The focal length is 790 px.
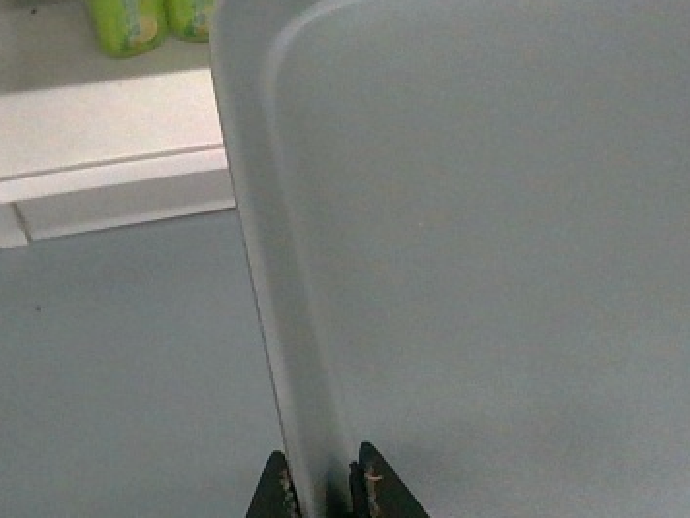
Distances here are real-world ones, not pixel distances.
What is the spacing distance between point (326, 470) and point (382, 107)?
71mm

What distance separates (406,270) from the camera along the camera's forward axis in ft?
0.40

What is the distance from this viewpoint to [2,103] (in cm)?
101.9

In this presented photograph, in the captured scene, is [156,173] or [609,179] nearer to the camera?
[609,179]

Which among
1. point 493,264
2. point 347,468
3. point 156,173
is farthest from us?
point 156,173

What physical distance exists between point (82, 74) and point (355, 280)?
1037 mm

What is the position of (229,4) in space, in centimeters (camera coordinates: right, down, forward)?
(-2.0, -4.4, 13.6)

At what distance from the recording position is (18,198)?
3.158 feet

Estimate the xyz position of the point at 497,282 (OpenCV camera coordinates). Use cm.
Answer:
(2.2, 0.4, 12.2)

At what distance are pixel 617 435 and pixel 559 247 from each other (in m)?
0.03

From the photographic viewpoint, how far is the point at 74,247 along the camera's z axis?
1.11 metres

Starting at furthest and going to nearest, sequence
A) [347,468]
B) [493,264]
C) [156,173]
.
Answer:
1. [156,173]
2. [493,264]
3. [347,468]

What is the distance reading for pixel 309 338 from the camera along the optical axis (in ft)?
0.37

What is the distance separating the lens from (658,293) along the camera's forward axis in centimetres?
12.2

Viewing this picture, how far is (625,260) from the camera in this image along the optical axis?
0.12 meters

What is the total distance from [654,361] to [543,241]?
0.02 metres

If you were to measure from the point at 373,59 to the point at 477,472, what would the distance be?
7.6 centimetres

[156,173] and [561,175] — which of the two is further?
[156,173]

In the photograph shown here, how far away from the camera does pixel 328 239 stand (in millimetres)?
125

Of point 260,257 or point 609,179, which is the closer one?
point 260,257

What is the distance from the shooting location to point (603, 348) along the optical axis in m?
0.12

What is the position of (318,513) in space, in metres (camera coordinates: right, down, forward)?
(-0.003, 0.028, 0.086)
